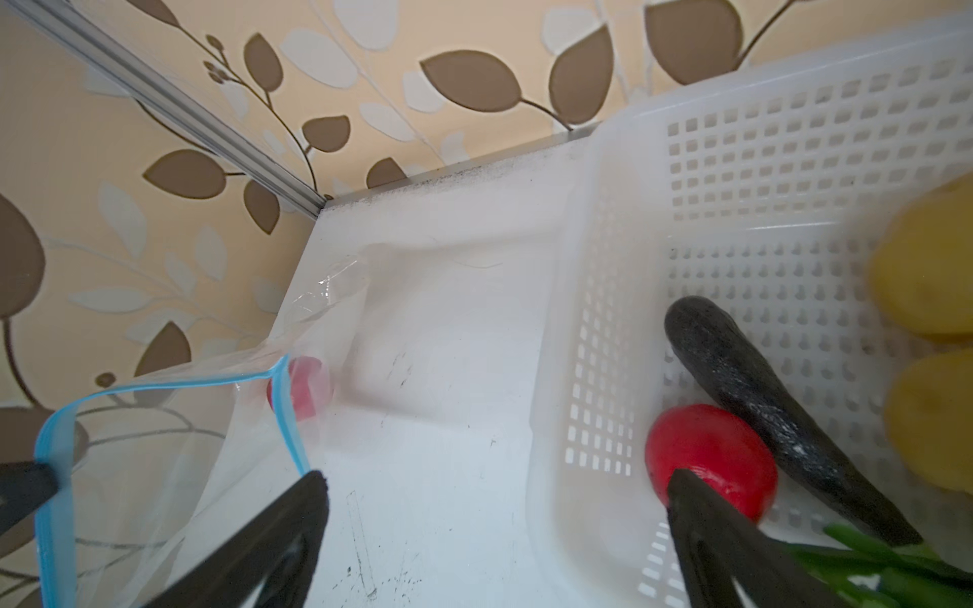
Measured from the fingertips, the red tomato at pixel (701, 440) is 14 centimetres away.
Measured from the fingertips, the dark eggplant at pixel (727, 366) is 17 centimetres away.
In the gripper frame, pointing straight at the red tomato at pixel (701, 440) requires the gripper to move down.
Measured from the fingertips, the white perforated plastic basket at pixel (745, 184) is 25 centimetres away.
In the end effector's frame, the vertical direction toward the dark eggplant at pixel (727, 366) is down.
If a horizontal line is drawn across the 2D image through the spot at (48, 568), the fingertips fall above it.
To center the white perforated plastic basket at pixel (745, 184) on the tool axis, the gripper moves 17 centimetres to the right and 5 centimetres up.
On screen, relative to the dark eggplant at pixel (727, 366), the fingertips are lower.
